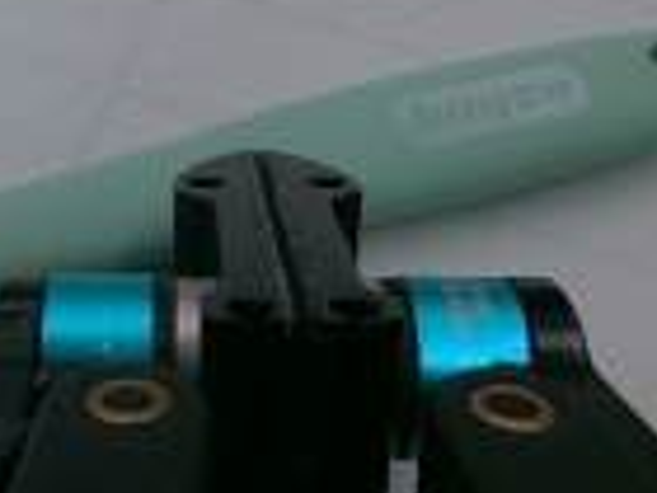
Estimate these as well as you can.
[request] depth from camera for the handle at column 481, row 110
Round it. Don't use digits.
[reply] twelve centimetres
[request] How far into the scene is the spot at column 635, row 199, counting from the camera? Round it. Don't use digits.
[reply] thirteen centimetres
[request] Depth of the spot at column 560, row 152 from the viewer? Round it. Don't use digits.
[reply] thirteen centimetres
[request] Looking at this photo, would you say the spot at column 82, row 481 is nearer to the camera than the spot at column 462, row 105?
[reply] yes
[request] How long would a straight line from the handle at column 481, row 110 to the spot at column 560, row 152 be? Round it. Don't use digits.
[reply] one centimetre
[request] Which is farther away in this picture, the spot at column 457, row 180 or the spot at column 86, row 199?
[reply] the spot at column 457, row 180
[request] How far does the spot at column 246, row 185 sit from the spot at column 82, row 481? Round it. Don't use digits.
[reply] four centimetres
[request] How far from the camera would you say the spot at column 246, row 185 is? Round it. Don't use digits.
[reply] nine centimetres
